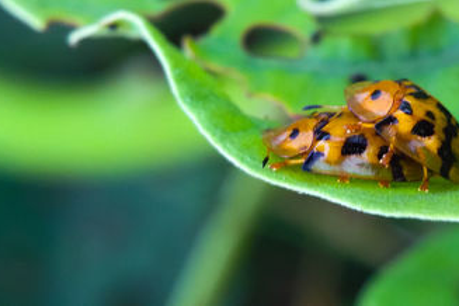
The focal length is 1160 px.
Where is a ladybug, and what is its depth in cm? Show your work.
Location: (338, 149)
Opposite edges: (264, 134), (421, 169)
Span in pixels = √((421 - 264)² + (169 - 134)²) = 161 px
Physical span ≈ 1.1 cm
Depth = focal length · physical span / span in pixels = 1160 · 1.1 / 161 = 7.9 cm
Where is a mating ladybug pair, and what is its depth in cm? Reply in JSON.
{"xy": [376, 136], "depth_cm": 8.2}
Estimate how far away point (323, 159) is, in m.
0.080
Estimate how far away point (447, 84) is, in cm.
8.9
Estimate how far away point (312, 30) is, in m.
0.096
